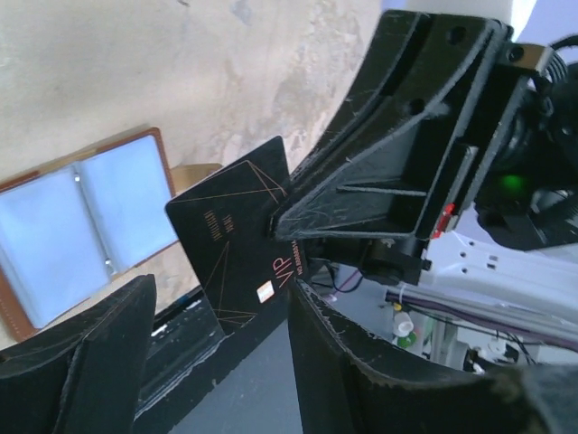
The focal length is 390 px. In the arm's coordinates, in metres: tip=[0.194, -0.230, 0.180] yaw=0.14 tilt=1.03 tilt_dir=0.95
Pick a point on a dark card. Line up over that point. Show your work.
Dark card: at (247, 266)
Where the gripper would land: (197, 277)
Error right in the image ≈ 0.022 m
Error up in the image ≈ 0.002 m
Image right, in the arm's axes = (cos(yaw), sin(yaw)) = (cos(0.14), sin(0.14)) = (0.990, 0.140)
Image up, in the arm's axes = (-sin(yaw), cos(yaw)) = (-0.140, 0.990)
Move = error right · image right + error up · image up = 0.022 · (0.990, 0.140) + 0.002 · (-0.140, 0.990) = (0.021, 0.005) m
Goal = tip + move = (0.194, -0.230) + (0.021, 0.005) = (0.215, -0.225) m
Distance to move = √(0.021² + 0.005²) = 0.022 m
Lined up to begin with (within 0.02 m)? 0.022 ≥ 0.02, so no
